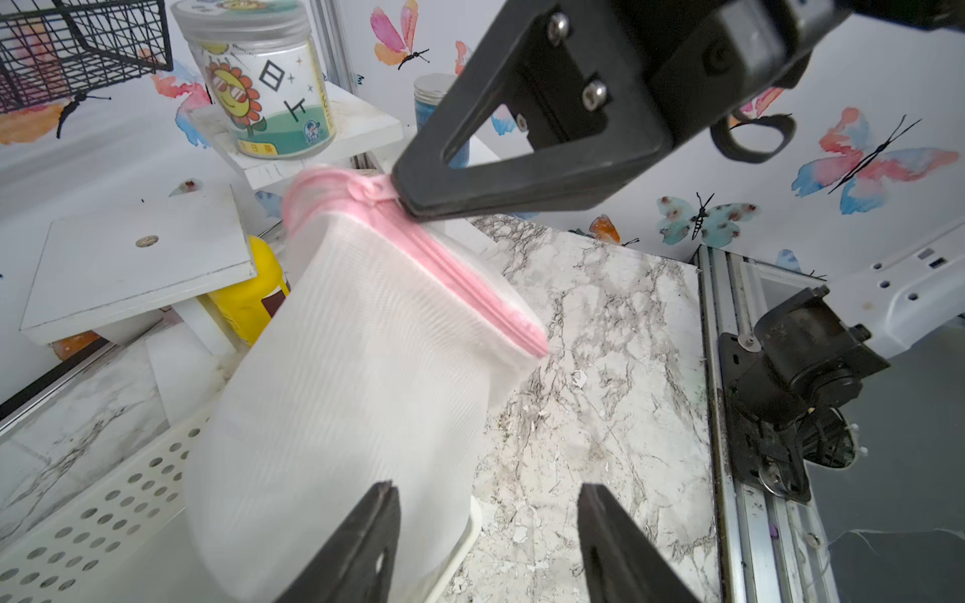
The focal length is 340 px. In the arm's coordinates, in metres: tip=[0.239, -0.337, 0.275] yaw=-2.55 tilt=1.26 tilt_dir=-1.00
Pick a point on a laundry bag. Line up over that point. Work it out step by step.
Laundry bag: at (366, 375)
Going straight down, the gripper lands: below the picture
Error right in the picture: about -0.038 m
Error up in the picture: about 0.031 m
Picture right, in the arm's axes = (cos(yaw), sin(yaw)) = (cos(-2.55), sin(-2.55)) = (-0.830, -0.558)
Picture up, in the arm's axes = (-sin(yaw), cos(yaw)) = (0.558, -0.830)
Move = error right * picture right + error up * picture up = -0.038 * (-0.830, -0.558) + 0.031 * (0.558, -0.830) = (0.049, -0.005) m
New position = tip + move = (0.239, -0.337) + (0.049, -0.005) = (0.288, -0.342) m
Length of the move = sqrt(0.049^2 + (-0.005)^2) = 0.049 m
Lined up before moving (within 0.02 m)? 0.049 >= 0.02, so no
